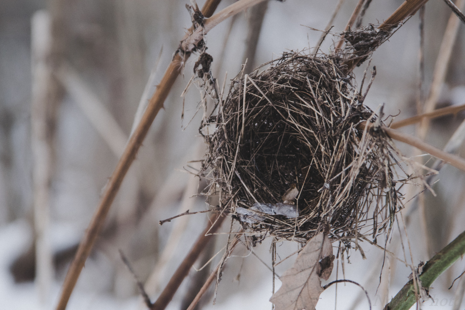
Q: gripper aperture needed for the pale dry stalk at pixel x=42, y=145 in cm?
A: 2.4 cm.
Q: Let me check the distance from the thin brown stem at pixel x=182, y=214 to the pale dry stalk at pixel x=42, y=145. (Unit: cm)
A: 32.8 cm.
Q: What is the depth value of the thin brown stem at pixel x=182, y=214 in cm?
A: 15.4 cm.
